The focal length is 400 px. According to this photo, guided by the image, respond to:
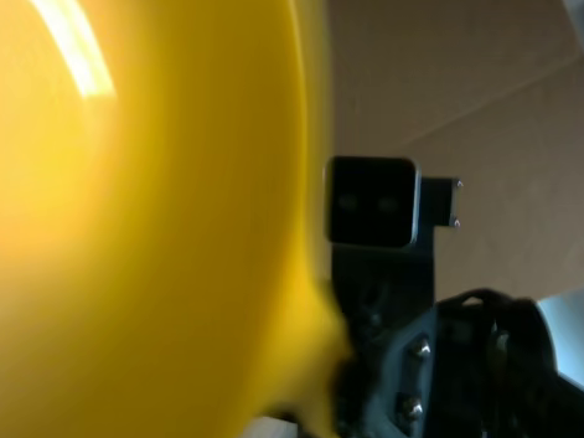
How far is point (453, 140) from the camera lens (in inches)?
28.96

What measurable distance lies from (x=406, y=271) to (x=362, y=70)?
68.6 centimetres

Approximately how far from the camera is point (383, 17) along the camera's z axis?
75.4 cm

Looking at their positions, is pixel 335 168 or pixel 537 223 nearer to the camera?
pixel 335 168

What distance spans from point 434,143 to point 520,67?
0.195 meters

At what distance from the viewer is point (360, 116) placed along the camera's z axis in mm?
788

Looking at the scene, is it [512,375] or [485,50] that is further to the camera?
[485,50]

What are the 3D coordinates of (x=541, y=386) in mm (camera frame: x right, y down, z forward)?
(44, 30, 68)

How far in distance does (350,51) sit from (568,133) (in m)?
0.428

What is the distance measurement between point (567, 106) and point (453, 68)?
0.684 feet

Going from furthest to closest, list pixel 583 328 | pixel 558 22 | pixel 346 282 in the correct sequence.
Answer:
1. pixel 583 328
2. pixel 558 22
3. pixel 346 282

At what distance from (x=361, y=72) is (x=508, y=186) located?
0.355 metres

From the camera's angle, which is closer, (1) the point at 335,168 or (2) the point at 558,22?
(1) the point at 335,168

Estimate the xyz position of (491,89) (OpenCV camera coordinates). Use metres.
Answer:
(0.363, -0.235, 0.701)

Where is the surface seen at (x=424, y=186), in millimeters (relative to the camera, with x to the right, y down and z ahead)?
(59, -14, 174)

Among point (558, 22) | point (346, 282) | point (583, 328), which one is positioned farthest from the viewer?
point (583, 328)

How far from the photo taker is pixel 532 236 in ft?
2.339

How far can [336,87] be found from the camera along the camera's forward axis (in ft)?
2.617

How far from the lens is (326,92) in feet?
2.644

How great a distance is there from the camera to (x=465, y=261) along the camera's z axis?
75.9 cm

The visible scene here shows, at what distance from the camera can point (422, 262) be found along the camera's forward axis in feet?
0.563

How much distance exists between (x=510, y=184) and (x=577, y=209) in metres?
0.123

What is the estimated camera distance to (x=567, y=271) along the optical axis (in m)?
0.701
